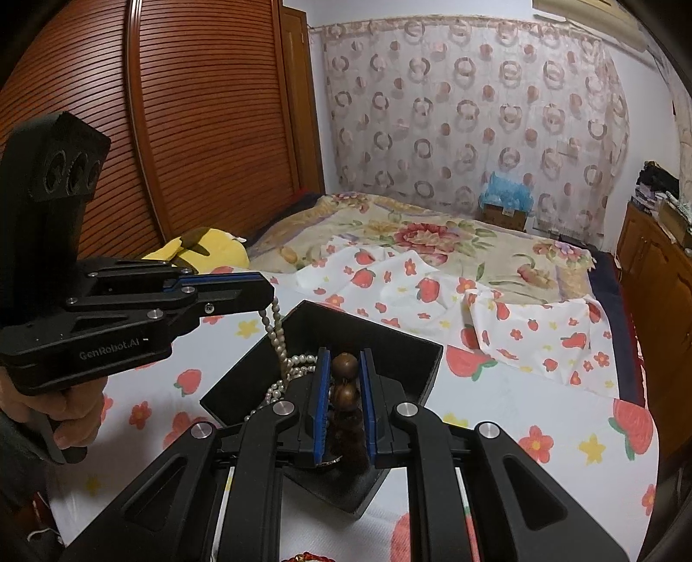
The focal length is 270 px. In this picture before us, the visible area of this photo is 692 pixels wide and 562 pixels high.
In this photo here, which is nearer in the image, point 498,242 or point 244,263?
point 244,263

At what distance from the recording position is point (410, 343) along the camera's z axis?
0.188m

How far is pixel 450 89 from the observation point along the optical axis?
4.316 feet

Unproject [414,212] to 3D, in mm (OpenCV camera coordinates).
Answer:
(341, -386, 1238)

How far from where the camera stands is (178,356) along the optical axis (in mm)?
266

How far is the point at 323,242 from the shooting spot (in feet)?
3.288

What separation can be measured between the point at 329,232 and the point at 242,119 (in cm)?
61.3

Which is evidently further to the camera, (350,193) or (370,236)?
(350,193)

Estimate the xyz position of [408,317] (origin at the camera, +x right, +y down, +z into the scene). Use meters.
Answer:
(0.163, 0.067, 0.667)

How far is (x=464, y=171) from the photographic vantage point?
1.628 metres

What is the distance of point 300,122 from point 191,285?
130.8cm

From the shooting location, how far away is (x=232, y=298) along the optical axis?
0.124 metres

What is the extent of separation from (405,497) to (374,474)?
1.15 inches

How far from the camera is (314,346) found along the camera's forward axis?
0.818ft

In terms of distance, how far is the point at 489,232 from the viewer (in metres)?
1.025

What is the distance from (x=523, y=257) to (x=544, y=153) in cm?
107.4

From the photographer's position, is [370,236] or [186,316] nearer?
[186,316]

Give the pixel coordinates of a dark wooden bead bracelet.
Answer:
[345,368]

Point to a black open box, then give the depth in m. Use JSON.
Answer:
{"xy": [389, 346], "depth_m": 0.201}
